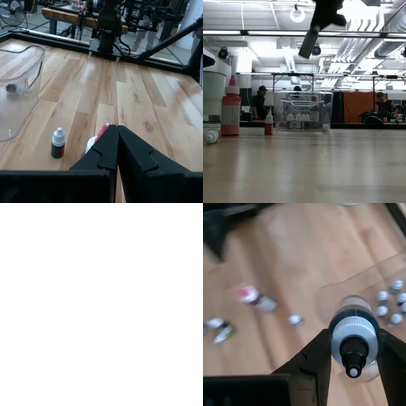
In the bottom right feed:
Input: How far is the spot at (x=292, y=254) away from the food coloring bottle at pixel (x=352, y=334)? In centimetres, please. Roughly is fine.
Output: approximately 41 centimeters
Input: What's the camera's distance to the food coloring bottle at pixel (x=352, y=334)? In centimetres, please. Roughly is fine.
Output: approximately 9 centimeters
Input: What's the depth of the spot at (x=244, y=309) in this frame? In centimetres, please. Roughly is fine.
Output: approximately 47 centimeters
Input: What distance is the spot at (x=384, y=282) from the camera at? In centimetres, please. Roughly is fine.
Output: approximately 39 centimeters
